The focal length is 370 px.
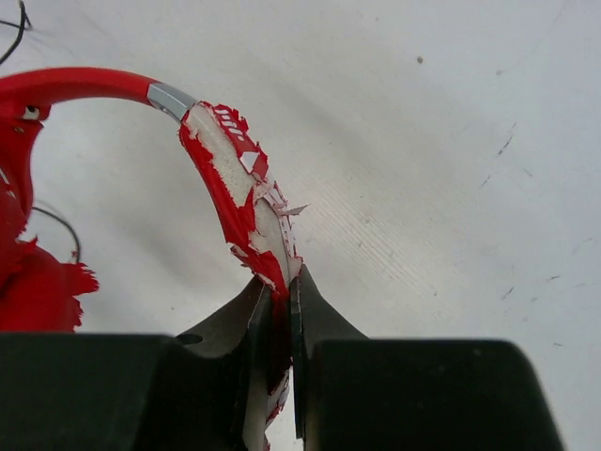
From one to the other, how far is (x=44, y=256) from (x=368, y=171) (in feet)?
0.858

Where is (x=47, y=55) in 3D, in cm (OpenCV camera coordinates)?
(-25.0, -17.3, 35.8)

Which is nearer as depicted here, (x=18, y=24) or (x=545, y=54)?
(x=545, y=54)

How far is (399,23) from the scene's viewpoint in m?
0.344

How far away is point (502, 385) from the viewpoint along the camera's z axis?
33 mm

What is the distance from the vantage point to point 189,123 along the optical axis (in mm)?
111

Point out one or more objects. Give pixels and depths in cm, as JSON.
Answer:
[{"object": "earcup", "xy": [33, 282], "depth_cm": 15.4}]

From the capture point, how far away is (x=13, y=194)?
0.471ft

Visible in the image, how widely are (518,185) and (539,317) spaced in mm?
122

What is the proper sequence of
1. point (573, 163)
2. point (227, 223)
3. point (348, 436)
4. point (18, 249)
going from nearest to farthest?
point (348, 436), point (227, 223), point (18, 249), point (573, 163)

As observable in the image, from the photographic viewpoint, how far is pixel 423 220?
33.9 cm

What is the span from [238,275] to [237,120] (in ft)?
0.790

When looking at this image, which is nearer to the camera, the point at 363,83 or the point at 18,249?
the point at 18,249

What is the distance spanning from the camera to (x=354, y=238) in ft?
1.121

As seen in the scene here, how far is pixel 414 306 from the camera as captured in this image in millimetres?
338

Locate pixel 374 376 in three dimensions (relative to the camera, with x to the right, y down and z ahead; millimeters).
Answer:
(7, 13, 33)

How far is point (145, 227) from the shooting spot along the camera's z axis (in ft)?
1.150

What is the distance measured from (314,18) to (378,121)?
4.62 inches
